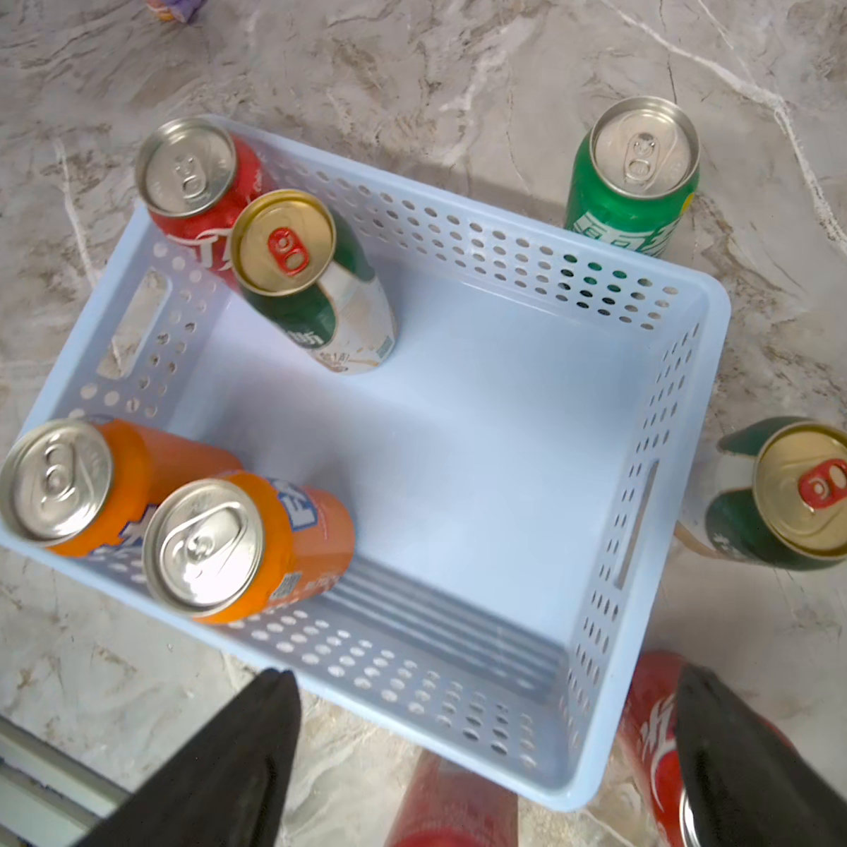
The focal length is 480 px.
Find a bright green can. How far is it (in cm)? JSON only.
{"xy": [635, 166], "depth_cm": 23.9}
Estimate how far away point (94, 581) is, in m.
0.24
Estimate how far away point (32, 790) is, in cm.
30.4
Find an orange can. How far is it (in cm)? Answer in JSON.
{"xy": [250, 542], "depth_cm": 20.8}
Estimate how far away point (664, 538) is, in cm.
23.2
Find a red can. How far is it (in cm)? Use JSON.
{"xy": [197, 169], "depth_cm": 24.8}
